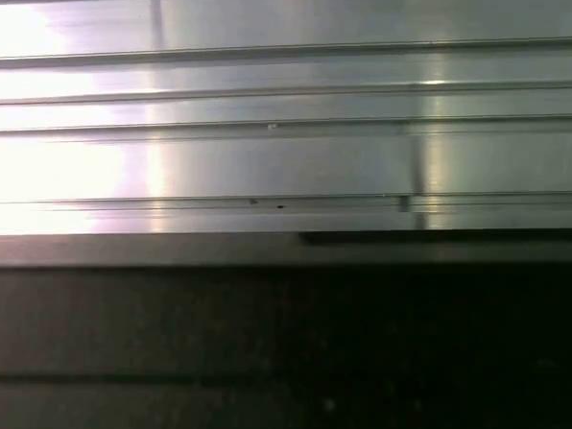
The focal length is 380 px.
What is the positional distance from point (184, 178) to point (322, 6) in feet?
0.396

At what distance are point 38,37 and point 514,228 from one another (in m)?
0.283

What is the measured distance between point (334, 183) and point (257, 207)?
0.045 meters

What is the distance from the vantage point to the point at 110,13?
0.686 ft

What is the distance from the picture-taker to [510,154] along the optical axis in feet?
0.680

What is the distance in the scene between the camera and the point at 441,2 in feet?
0.661

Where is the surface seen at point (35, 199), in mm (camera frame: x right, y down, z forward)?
(-147, -9, 221)

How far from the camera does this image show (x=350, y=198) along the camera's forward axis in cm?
21.3

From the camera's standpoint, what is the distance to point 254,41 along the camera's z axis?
207 millimetres

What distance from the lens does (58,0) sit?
0.689 ft

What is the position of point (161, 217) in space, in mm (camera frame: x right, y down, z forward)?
(-71, 2, 218)

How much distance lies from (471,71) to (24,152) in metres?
0.255

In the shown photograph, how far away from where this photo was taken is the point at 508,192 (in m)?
0.208

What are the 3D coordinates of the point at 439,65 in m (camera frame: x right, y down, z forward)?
(0.082, -0.080, 0.204)

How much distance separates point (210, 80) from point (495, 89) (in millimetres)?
154

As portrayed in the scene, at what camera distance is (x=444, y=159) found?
20.9cm

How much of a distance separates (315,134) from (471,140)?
0.279 ft

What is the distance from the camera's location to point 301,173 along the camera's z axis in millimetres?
214
